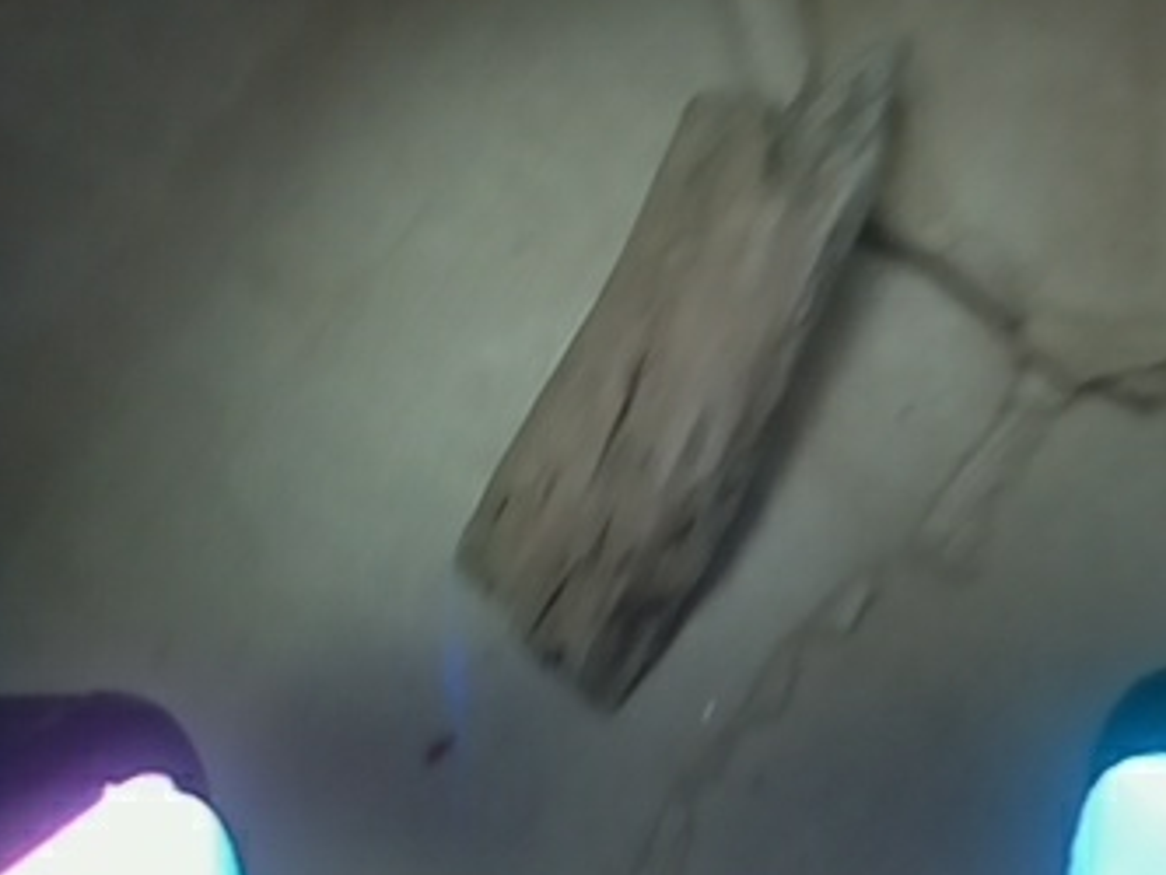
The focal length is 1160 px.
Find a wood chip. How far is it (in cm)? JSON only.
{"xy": [684, 369], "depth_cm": 10.5}
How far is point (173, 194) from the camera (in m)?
0.123
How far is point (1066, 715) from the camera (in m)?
0.118
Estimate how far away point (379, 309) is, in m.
0.126
